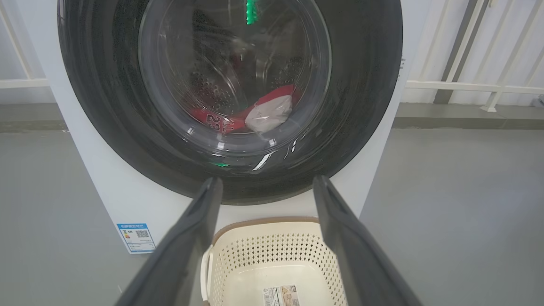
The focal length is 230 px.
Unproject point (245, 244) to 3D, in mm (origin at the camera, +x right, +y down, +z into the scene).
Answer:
(-61, 208, 527)

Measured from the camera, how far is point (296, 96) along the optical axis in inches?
17.33

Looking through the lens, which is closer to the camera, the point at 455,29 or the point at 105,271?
the point at 105,271

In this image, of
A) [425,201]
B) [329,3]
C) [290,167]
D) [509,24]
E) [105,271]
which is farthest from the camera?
[509,24]

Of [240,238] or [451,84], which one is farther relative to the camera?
[451,84]

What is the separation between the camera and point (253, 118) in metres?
0.479

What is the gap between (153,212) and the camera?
1.584ft

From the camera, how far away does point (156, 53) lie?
34.1 centimetres

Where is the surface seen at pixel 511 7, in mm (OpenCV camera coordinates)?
(1114, -676, 992)

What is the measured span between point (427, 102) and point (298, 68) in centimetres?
131.3

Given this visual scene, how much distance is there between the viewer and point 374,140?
43.2 cm

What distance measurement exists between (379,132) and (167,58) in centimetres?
39.2

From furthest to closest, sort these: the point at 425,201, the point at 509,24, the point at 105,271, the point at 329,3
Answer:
the point at 509,24 > the point at 425,201 > the point at 105,271 > the point at 329,3

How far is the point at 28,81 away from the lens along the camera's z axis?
95.6cm

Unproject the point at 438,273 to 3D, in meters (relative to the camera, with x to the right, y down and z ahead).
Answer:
(0.401, 0.291, 0.557)

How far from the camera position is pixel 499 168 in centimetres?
92.3

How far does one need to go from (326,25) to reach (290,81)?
14.3 cm

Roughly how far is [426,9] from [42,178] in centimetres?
124.1

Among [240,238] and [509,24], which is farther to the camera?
[509,24]

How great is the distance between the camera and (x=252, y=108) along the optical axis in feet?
1.588

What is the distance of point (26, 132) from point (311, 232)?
1.464 meters

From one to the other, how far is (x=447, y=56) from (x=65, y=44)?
1533 millimetres

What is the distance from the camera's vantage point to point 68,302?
1.566 feet
